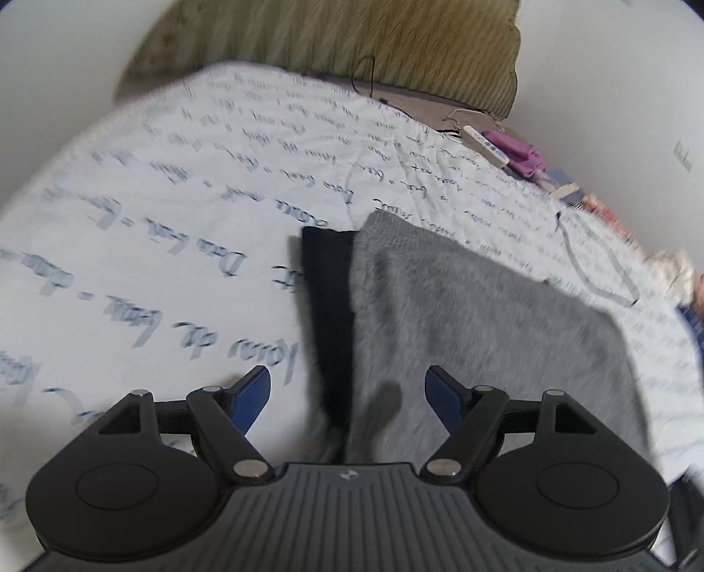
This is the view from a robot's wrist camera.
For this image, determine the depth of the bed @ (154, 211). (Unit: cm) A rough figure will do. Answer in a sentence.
The bed @ (154, 211) sits about 21cm away.
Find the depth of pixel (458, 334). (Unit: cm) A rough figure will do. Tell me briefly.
Around 21cm.
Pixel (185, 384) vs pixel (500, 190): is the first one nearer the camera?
yes
